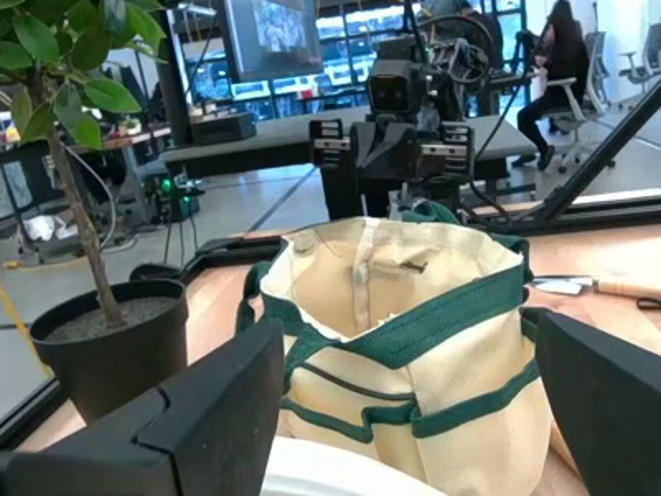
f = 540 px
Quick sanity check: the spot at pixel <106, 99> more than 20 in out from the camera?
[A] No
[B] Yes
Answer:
A
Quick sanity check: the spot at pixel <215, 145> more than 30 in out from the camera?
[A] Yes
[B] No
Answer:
A
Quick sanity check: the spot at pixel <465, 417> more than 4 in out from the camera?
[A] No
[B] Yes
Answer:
B
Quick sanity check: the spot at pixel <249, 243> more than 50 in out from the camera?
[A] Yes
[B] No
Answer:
B
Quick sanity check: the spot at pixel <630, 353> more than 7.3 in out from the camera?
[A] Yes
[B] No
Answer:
B
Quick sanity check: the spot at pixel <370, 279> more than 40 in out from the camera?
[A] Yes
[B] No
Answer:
B
